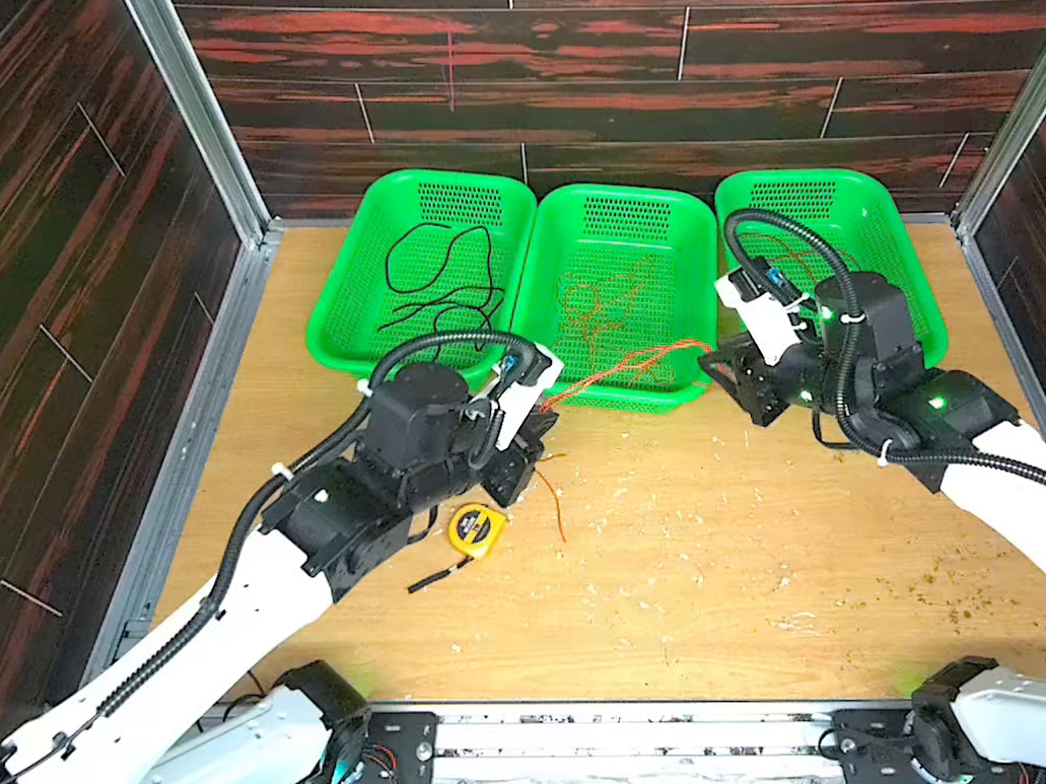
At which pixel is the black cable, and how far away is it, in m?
(441, 300), 1.120 m
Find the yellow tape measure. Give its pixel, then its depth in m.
(476, 529), 0.885 m
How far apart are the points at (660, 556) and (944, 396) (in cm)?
44.2
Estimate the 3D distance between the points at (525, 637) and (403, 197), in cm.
66.5
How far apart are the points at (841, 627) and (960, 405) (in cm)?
40.9
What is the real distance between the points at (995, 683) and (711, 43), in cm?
76.9
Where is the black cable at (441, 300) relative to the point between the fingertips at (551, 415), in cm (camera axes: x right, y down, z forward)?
-17.8, -11.3, 37.6
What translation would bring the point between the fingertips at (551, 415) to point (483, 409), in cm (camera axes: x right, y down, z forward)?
-5.8, -1.8, -8.0
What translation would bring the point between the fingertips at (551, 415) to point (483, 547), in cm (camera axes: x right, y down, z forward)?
-8.5, 17.7, 13.5
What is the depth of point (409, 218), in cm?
119.3
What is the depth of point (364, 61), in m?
1.009
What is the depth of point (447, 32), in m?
0.969
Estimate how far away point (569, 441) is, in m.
0.988
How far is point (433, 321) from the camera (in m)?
1.091
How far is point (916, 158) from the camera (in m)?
1.160
